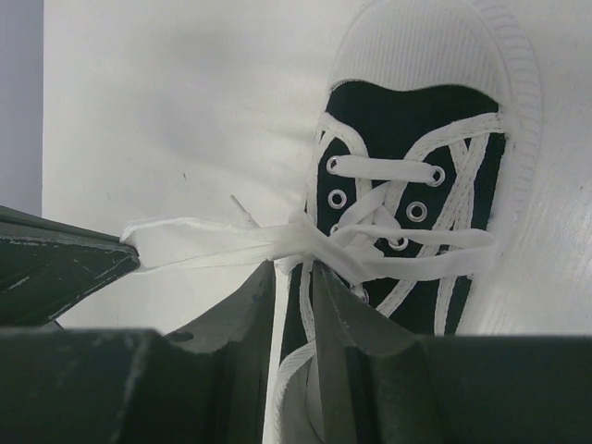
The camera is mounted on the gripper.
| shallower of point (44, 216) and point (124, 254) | point (124, 254) |
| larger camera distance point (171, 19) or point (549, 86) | point (171, 19) |
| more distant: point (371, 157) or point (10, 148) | point (10, 148) |
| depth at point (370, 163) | 151 millimetres |
